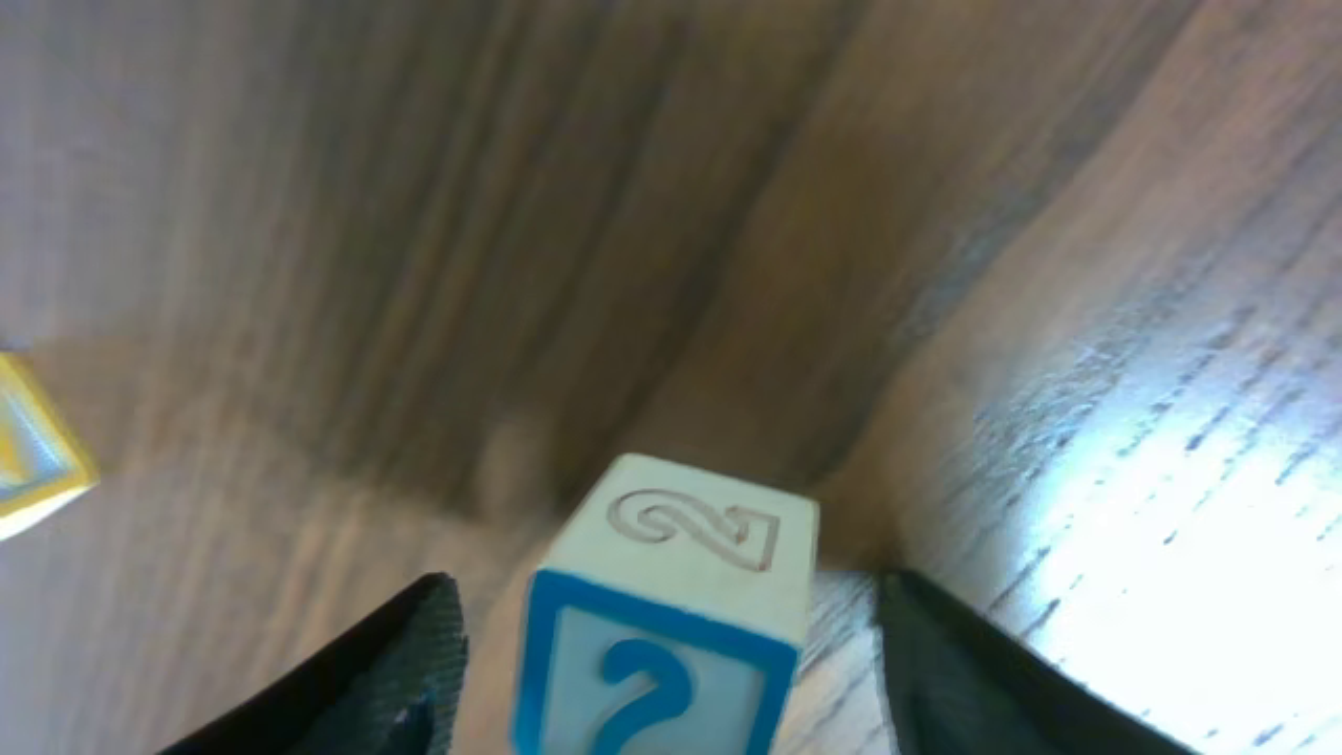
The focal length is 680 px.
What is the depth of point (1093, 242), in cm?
7.7
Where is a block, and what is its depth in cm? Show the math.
Position in the image: (667, 600)
Endpoints: (530, 598), (804, 632)
Size in pixels = sqrt((804 - 530)^2 + (632 - 598)^2) = 276 px
Physical size: about 2.8 cm
Distance = focal length * physical size / size in pixels = 680 * 2.8 / 276 = 6.9 cm
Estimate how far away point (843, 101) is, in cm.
7.9
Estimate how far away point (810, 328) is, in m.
0.088
